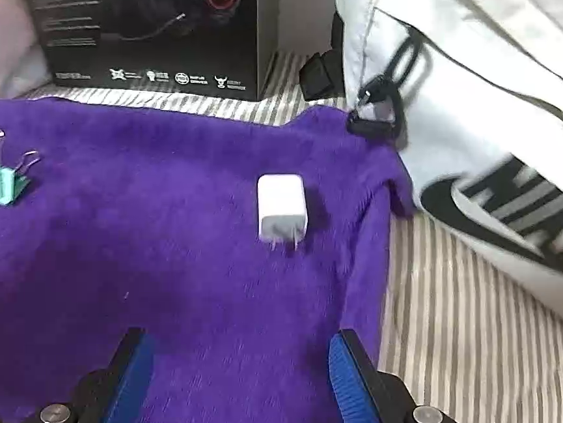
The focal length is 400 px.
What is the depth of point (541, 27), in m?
0.14
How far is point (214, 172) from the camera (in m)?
0.27
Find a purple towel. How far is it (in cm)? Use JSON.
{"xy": [133, 225], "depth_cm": 25.0}
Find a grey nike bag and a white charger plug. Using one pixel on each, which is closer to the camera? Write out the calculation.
Grey nike bag: at (556, 113), depth ≈ 14.6 cm
White charger plug: at (282, 193), depth ≈ 22.8 cm
Comparison: 14.6 < 22.8
Answer: grey nike bag
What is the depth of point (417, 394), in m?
0.19
